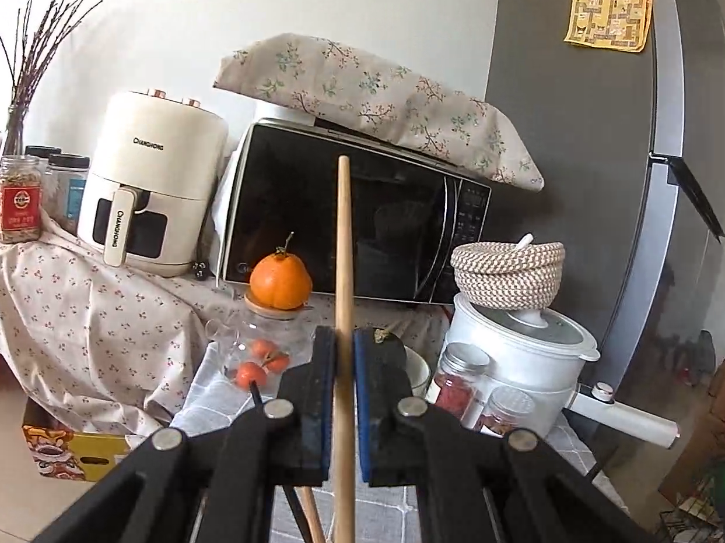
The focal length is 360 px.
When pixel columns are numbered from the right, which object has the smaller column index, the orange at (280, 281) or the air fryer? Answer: the orange
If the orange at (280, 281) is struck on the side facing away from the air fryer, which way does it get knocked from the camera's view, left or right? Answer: left
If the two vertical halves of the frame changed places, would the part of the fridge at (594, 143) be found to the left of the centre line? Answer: yes
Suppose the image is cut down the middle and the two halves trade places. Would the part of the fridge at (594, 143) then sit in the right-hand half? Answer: no
